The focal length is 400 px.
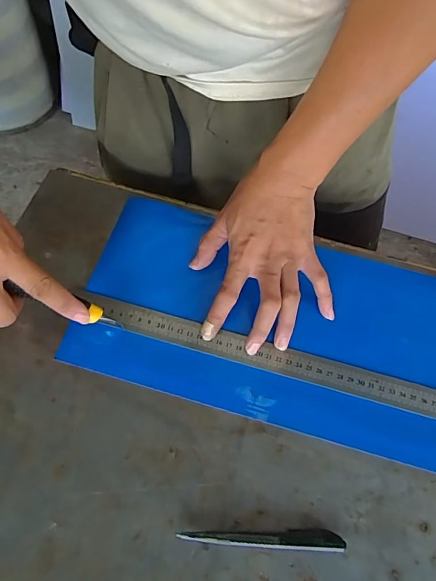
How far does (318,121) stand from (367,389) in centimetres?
24.5

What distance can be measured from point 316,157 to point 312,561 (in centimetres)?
33.4

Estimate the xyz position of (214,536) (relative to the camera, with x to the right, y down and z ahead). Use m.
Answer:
(-0.002, 0.193, 0.310)

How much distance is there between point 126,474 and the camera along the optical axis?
33.5cm

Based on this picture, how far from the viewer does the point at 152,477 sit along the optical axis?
33.4 centimetres

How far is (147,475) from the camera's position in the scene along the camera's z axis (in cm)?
33.5

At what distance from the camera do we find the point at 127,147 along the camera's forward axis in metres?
0.464

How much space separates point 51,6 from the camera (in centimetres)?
121.6

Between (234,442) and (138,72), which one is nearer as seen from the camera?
(234,442)

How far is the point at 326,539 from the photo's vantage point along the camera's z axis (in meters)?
0.317

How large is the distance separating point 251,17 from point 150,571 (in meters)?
0.421

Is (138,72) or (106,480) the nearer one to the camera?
(106,480)

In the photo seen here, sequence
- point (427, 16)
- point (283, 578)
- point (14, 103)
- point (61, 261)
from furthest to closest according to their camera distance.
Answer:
point (14, 103) > point (61, 261) > point (283, 578) > point (427, 16)

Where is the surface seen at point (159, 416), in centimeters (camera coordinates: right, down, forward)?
(-5.3, 11.3, 35.6)

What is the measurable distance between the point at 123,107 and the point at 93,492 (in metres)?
0.380

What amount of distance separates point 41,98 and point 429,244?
1.470 meters

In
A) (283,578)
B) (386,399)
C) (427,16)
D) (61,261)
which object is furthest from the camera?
(61,261)

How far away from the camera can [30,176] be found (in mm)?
1404

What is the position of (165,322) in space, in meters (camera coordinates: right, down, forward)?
(-0.052, 0.032, 0.394)

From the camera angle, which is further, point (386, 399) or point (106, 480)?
point (386, 399)

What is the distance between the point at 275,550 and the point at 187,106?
0.419 m

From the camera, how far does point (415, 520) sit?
13.03 inches

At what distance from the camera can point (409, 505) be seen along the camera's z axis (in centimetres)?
33.4
